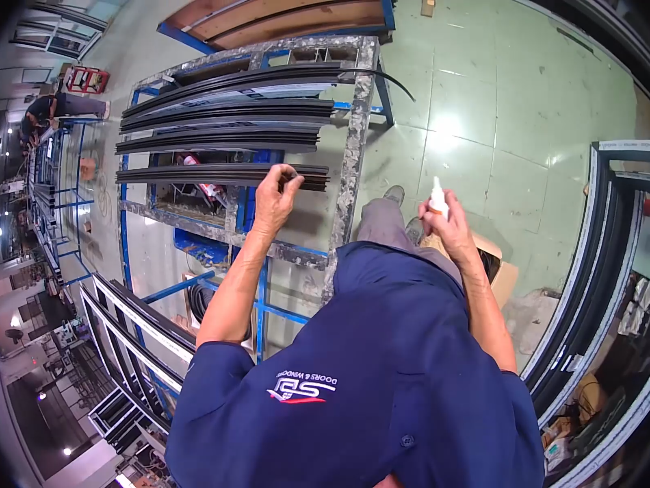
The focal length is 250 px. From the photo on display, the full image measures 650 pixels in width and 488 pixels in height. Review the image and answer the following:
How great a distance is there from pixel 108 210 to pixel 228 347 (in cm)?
345.2

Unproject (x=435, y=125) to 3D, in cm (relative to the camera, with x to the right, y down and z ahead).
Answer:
(61.7, -66.2, 118.3)

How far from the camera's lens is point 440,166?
3.967 feet

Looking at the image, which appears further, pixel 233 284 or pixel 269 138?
pixel 269 138

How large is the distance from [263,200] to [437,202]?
0.299m

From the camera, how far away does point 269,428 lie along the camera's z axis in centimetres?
16.5

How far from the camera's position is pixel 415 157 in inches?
48.92

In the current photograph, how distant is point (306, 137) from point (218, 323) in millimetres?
405

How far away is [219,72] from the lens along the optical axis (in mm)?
720

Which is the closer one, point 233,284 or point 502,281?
point 233,284

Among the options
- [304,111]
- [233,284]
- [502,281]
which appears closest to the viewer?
[233,284]

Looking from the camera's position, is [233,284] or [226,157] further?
[226,157]

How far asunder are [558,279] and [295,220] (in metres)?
1.833

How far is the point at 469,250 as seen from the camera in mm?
358

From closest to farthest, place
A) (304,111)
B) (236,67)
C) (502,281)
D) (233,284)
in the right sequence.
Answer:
(233,284)
(304,111)
(236,67)
(502,281)

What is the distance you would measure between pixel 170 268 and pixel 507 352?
96.61 inches

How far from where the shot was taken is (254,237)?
1.478 feet

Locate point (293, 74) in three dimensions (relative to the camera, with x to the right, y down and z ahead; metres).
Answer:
(-0.073, -0.390, 0.478)

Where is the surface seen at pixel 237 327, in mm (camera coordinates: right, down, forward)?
(-151, 144, 397)

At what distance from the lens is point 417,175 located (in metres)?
1.266

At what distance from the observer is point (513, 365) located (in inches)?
12.00

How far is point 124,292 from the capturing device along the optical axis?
1012 mm

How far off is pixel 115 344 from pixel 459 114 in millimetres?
2708
